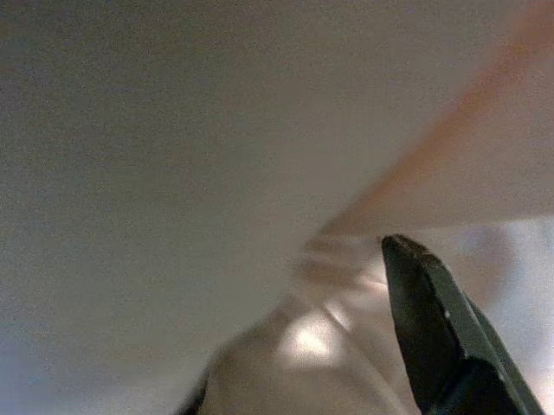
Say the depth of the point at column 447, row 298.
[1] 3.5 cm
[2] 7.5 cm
2
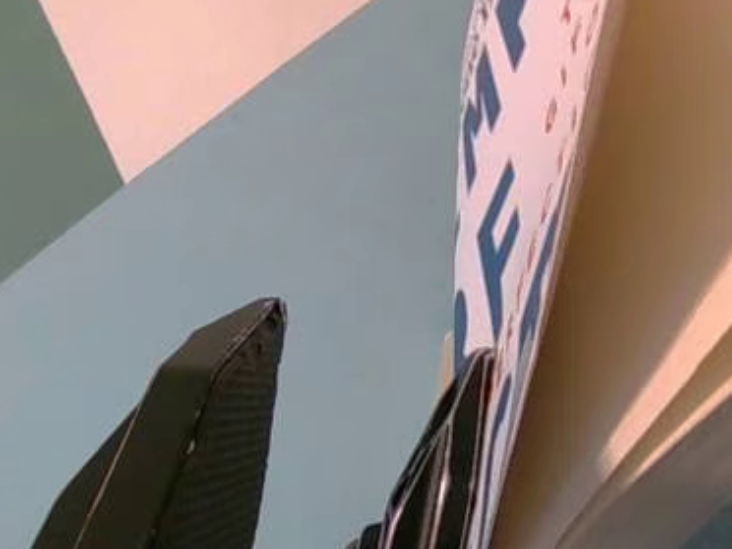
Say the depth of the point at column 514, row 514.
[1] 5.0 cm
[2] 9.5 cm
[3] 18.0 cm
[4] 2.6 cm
2
